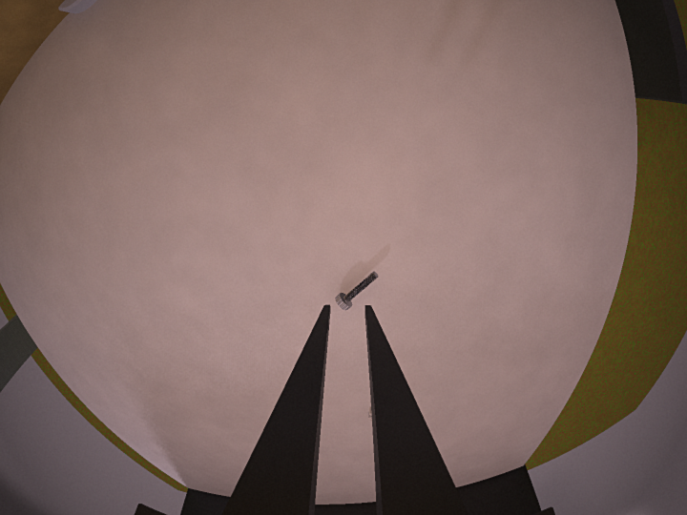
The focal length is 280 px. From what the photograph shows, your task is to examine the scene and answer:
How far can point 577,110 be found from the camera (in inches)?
5.96

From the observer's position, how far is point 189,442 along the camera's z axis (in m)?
0.39

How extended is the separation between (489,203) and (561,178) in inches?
3.08

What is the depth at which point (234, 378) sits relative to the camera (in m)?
0.28

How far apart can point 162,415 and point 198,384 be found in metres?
0.17

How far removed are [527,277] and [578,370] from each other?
260 millimetres

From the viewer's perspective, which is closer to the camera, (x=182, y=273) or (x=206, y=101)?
(x=206, y=101)

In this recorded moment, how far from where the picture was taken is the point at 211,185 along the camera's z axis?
0.19 m

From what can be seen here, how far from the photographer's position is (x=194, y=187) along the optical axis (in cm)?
18.8

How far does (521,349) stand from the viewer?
0.27 metres

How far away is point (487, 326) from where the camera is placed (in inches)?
9.70

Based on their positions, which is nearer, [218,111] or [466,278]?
[218,111]

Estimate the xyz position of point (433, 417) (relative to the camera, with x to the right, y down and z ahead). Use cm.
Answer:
(12.1, 21.5, 31.8)

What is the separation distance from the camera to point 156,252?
8.36 inches

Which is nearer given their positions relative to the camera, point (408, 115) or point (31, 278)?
point (408, 115)

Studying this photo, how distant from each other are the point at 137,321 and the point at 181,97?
0.794ft

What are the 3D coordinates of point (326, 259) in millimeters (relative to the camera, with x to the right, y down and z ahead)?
(-13, 2, 214)
